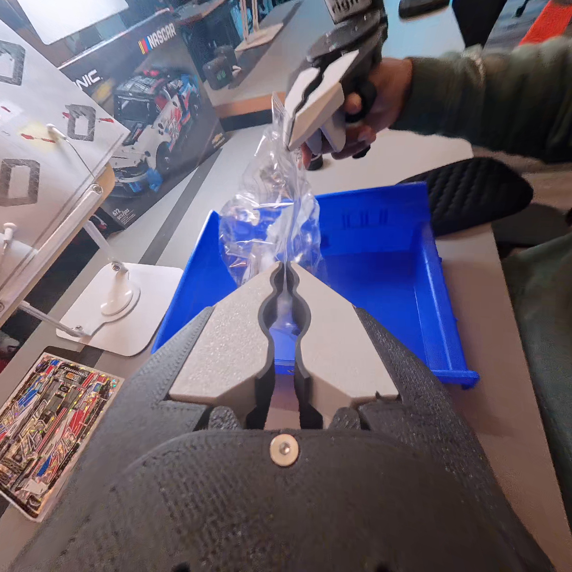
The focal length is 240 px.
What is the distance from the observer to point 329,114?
0.21 meters

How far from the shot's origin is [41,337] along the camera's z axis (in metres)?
0.45

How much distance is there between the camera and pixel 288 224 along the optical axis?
5.91 inches

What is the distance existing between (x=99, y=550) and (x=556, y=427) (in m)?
0.33

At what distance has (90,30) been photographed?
468 millimetres

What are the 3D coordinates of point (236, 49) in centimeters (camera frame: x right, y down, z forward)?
(-19.9, -96.1, 97.6)

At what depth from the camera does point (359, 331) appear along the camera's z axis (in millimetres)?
85

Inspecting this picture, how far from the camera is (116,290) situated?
0.45 m

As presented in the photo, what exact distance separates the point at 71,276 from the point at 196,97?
1.758 feet

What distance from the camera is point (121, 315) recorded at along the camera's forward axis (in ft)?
1.35

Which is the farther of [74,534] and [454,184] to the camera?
[454,184]

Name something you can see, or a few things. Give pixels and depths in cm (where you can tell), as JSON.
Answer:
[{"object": "blue bin", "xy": [387, 278], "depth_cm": 33.2}, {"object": "clear plastic bag", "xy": [269, 216]}, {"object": "black chair armrest", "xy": [473, 192], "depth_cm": 35.0}, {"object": "Lego car box", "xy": [161, 123], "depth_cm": 54.9}]

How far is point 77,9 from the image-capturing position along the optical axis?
1.495ft

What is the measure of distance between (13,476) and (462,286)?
0.63 m

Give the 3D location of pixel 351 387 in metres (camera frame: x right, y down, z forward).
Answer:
(0.018, 0.028, 0.067)

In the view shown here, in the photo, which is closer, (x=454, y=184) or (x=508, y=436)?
(x=508, y=436)

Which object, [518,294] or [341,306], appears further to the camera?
[518,294]

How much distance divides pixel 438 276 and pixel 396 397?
242 mm
